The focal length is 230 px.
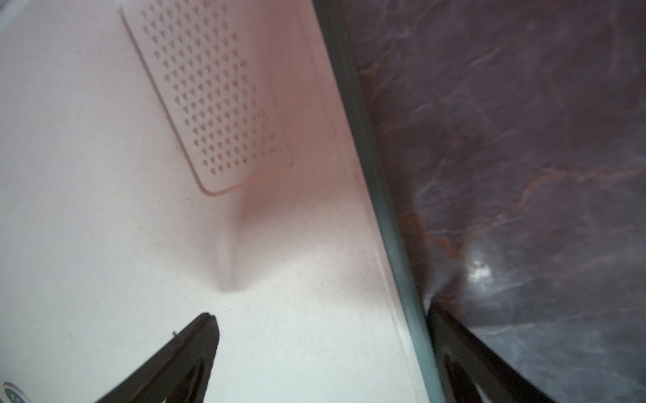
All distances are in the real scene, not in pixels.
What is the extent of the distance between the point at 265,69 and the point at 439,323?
0.107m

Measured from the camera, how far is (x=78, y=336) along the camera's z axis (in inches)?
5.53

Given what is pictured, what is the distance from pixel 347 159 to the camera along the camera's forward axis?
80mm

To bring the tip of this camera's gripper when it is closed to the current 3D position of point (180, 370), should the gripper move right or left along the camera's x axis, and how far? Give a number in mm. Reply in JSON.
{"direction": "left", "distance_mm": 46}

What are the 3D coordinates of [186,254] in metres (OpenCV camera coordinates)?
(-0.062, 0.024, 0.106)

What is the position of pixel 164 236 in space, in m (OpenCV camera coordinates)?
(-0.071, 0.016, 0.104)

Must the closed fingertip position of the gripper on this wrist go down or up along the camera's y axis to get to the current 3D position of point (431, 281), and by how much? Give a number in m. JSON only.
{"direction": "up", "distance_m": 0.021}

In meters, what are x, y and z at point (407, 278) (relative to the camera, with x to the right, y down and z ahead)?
(0.034, 0.029, 0.088)

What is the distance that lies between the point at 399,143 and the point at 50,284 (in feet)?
0.660

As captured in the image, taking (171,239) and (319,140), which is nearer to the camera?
(319,140)

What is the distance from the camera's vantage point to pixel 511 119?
6.8 centimetres

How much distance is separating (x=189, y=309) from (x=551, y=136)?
163 millimetres

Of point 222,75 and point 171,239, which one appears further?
point 171,239

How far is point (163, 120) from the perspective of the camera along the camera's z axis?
0.282 feet

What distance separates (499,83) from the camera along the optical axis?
67 mm

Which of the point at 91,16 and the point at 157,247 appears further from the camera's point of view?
the point at 157,247

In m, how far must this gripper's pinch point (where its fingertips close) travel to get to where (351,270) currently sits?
0.026

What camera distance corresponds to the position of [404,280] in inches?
3.49

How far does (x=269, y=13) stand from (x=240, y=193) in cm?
5.8

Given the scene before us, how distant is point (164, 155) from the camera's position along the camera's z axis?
0.297ft

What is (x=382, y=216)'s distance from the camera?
3.27 inches

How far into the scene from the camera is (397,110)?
7.4 centimetres

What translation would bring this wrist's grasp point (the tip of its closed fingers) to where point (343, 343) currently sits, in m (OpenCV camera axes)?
(0.011, 0.013, 0.012)

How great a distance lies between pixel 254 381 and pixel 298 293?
0.064 m
